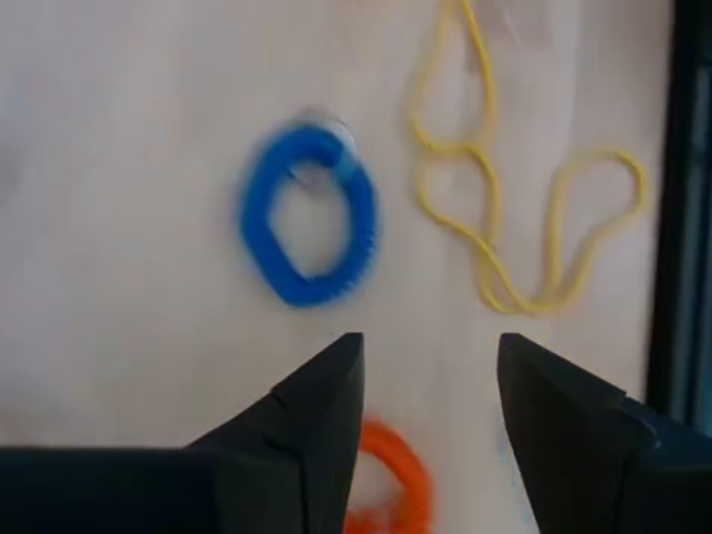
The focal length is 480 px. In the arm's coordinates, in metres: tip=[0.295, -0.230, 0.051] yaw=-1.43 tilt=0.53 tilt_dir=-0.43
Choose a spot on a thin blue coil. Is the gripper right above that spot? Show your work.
Thin blue coil: pixel (303, 143)
Going straight down, the gripper lands at: (366, 342)
Gap right in the image: about -0.022 m
Gap up in the image: about 0.066 m
Image right, in the arm's axes = (cos(yaw), sin(yaw)) = (cos(-1.43), sin(-1.43)) = (0.140, -0.990)
Image up, in the arm's axes = (-sin(yaw), cos(yaw)) = (0.990, 0.140)
Move = gap right * image right + gap up * image up = -0.022 * (0.140, -0.990) + 0.066 * (0.990, 0.140) = (0.062, 0.031) m
Goal = tip + move = (0.295, -0.230) + (0.062, 0.031) = (0.357, -0.199) m
Length of the move = sqrt(0.062^2 + 0.031^2) = 0.069 m
Lined up (within 0.02 m)? 0.069 >= 0.02, so no
